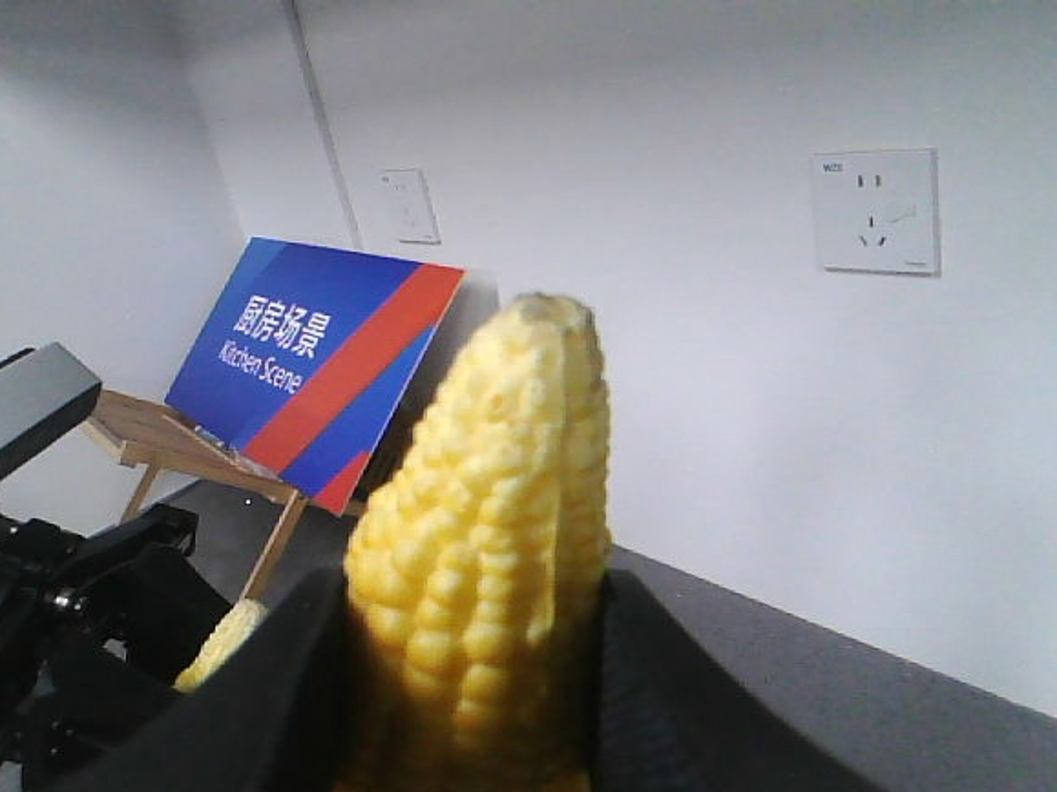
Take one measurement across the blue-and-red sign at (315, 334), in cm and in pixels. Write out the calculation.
Physical size ~ 28.8 cm
Endpoints: (252, 458), (357, 253)
Size in the image = sqrt((357 - 252)**2 + (458 - 253)**2) = 230 px
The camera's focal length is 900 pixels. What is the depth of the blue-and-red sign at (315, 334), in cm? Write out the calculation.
Depth = focal length * physical size / size in the image = 900 * 28.8 / 230 = 112.7 cm
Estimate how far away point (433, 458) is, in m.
0.104
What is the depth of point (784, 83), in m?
0.646
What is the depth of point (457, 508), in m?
0.101
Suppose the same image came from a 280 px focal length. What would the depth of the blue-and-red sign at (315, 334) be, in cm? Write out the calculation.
Depth = focal length * physical size / size in the image = 280 * 28.8 / 230 = 35.1 cm
